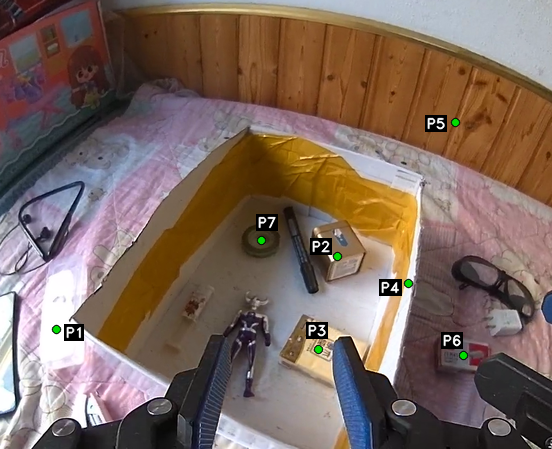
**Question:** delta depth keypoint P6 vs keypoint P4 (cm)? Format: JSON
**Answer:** {"result_cm": 4.3}

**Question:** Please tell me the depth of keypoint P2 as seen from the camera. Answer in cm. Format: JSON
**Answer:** {"result_cm": 34.9}

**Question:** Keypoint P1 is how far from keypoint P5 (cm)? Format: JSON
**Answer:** {"result_cm": 71.8}

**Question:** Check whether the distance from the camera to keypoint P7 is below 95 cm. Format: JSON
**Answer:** {"result": true}

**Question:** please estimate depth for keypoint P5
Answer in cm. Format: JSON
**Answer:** {"result_cm": 54.3}

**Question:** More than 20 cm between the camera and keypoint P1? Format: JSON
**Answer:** {"result": true}

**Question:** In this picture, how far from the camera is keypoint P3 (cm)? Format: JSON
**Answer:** {"result_cm": 29.1}

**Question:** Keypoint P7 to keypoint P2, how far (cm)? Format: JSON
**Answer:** {"result_cm": 10.5}

